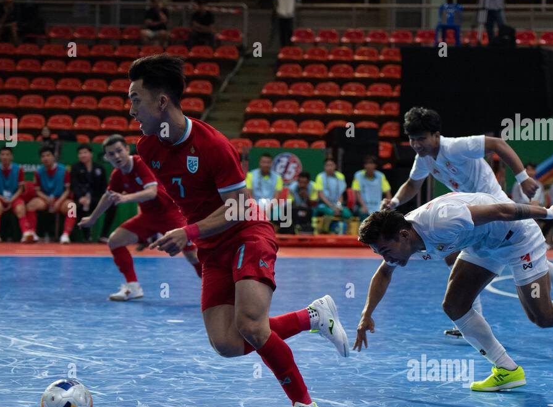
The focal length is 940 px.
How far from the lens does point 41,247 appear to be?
16.1m

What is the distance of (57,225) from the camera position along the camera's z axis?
56.5ft

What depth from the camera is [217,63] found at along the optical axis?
23092 millimetres

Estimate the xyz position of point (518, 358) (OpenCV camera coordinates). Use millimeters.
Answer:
(1834, 1175, 7103)

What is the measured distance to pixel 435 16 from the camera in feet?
78.7

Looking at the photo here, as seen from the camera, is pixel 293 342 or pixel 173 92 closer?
pixel 173 92

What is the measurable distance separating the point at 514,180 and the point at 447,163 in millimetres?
11488

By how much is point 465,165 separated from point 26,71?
1727 cm

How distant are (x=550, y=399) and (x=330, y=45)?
18680 mm

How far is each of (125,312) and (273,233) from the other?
4.16 m

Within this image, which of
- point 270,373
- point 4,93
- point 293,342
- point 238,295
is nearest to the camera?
point 238,295

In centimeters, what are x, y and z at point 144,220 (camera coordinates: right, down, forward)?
(-142, 19, 1002)

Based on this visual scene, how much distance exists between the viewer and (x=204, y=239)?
5.09 metres

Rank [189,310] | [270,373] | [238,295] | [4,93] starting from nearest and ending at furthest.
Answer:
[238,295]
[270,373]
[189,310]
[4,93]

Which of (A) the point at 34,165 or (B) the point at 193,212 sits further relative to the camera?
(A) the point at 34,165

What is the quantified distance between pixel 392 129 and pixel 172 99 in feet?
51.0

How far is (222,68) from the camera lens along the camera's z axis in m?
23.5

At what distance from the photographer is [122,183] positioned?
33.4ft

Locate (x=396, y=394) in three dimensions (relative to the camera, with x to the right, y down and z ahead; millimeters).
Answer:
(747, 1189, 5822)

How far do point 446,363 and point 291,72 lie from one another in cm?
1606

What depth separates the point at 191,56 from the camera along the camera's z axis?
2277 cm

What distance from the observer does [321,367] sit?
21.9ft

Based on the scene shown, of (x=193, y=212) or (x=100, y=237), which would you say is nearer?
(x=193, y=212)
